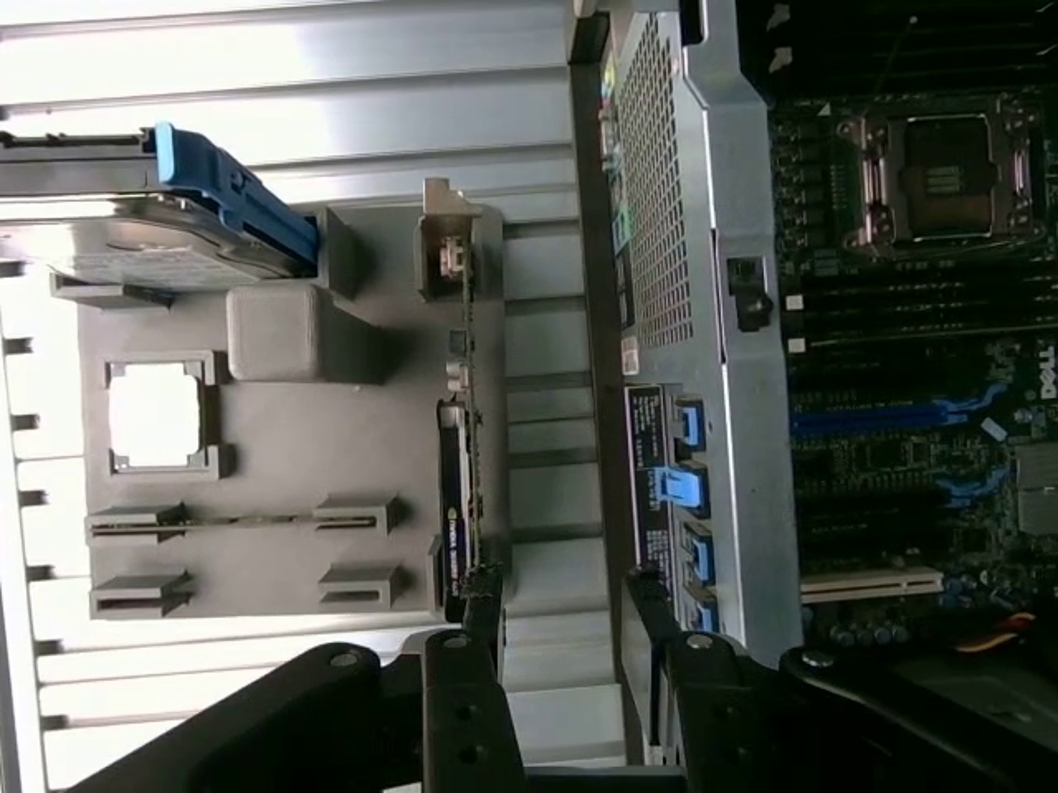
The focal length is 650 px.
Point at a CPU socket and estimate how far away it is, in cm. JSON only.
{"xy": [946, 177], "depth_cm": 31.7}
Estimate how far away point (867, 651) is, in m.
0.32
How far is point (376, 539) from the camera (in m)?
0.34
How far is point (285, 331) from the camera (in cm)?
19.4
